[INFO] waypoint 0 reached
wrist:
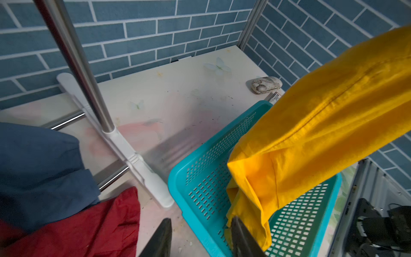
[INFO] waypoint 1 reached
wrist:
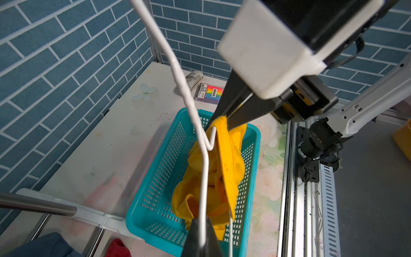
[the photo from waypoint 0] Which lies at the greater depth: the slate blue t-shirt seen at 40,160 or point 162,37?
Point 162,37.
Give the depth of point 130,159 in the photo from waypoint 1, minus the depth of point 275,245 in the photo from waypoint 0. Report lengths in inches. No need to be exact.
7in.
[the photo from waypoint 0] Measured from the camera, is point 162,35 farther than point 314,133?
Yes.
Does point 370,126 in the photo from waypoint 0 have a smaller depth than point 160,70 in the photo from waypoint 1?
Yes.
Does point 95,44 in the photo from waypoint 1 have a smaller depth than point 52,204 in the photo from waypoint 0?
No.
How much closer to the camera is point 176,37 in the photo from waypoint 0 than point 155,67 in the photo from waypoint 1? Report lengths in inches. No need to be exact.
10in.
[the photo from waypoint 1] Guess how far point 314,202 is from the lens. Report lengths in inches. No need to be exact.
17in.
